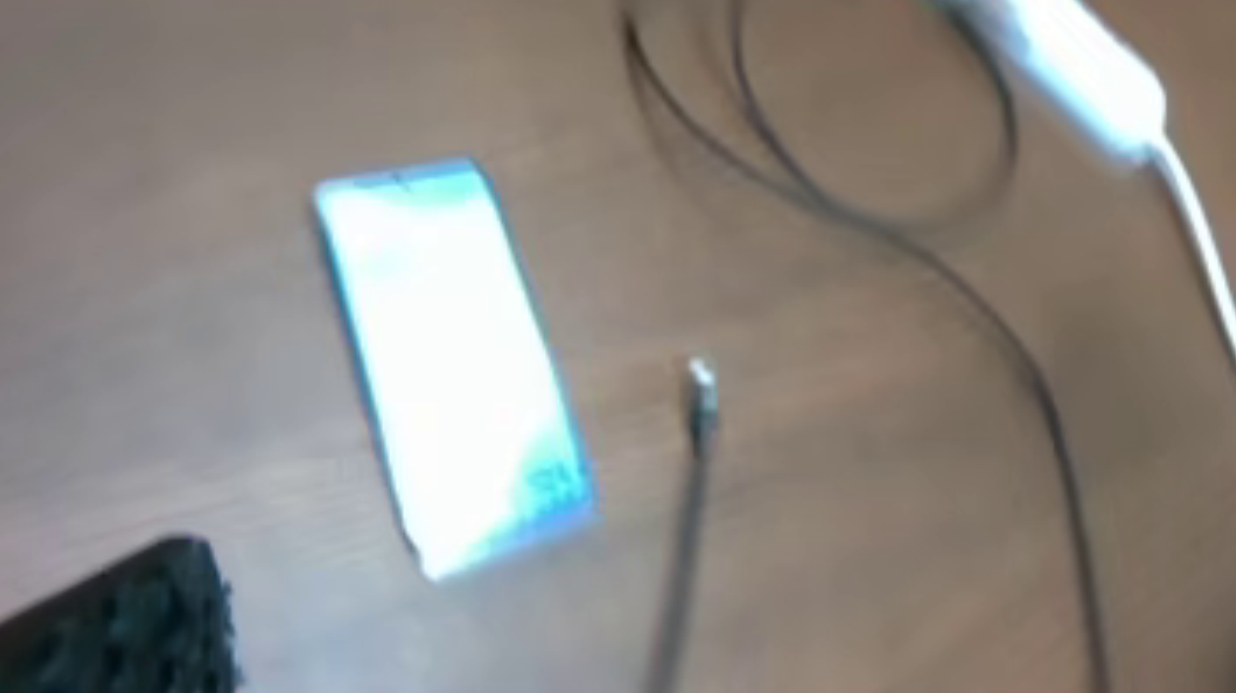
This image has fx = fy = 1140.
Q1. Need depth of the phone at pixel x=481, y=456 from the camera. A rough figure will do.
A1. 0.46 m

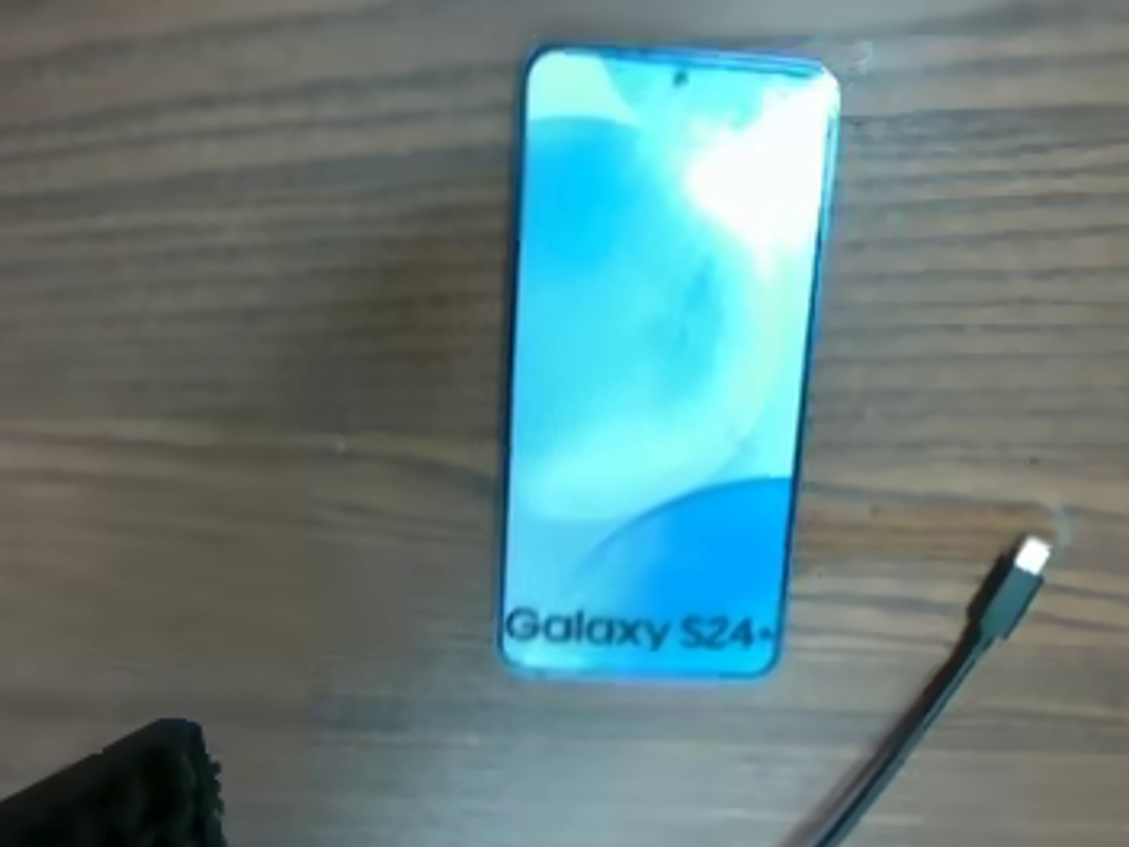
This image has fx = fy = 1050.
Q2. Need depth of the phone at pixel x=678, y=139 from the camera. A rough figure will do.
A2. 0.25 m

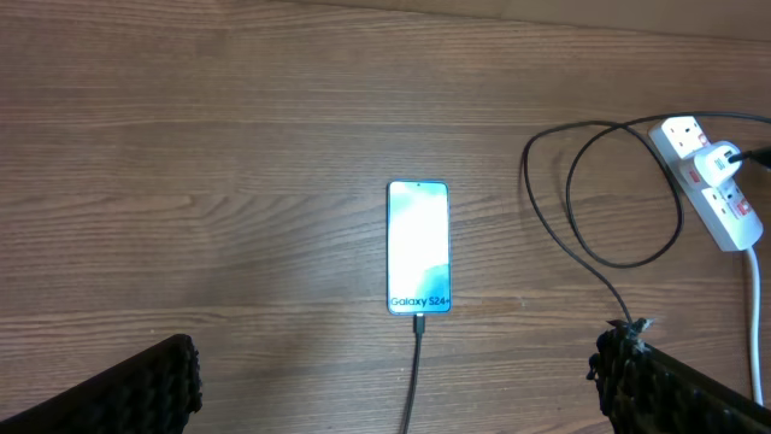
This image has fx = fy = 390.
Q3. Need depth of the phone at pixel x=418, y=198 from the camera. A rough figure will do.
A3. 0.48 m

